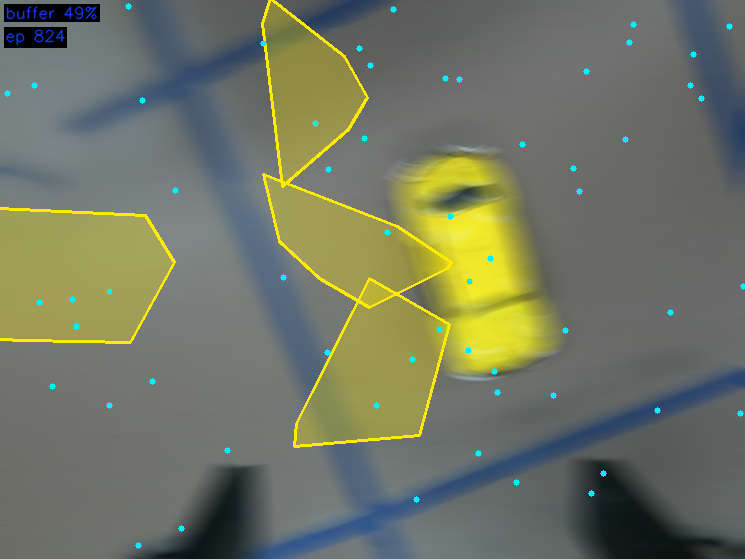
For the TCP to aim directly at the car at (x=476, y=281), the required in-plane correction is 3.3 centimeters to the right and 5.0 centimeters up.
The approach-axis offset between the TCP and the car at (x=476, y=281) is 8.8 centimeters.
